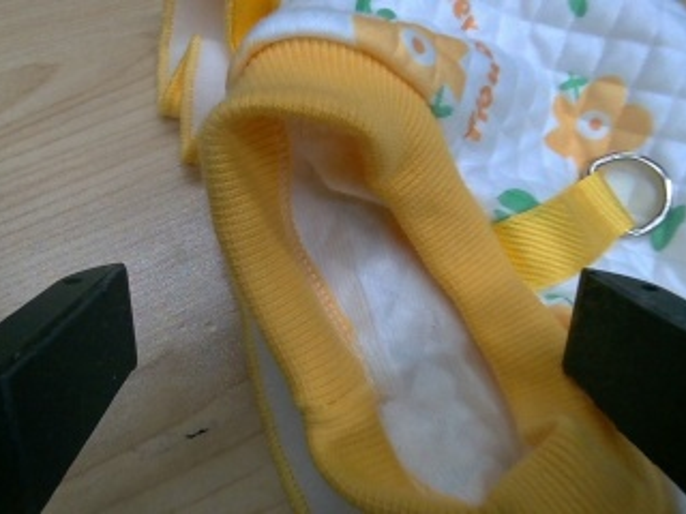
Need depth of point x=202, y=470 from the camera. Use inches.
~4.1 inches
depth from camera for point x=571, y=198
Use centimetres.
~12.9 centimetres
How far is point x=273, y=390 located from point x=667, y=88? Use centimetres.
~13.5 centimetres
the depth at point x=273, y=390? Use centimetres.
~11.0 centimetres
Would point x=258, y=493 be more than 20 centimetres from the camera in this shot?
No
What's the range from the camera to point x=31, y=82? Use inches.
~5.1 inches
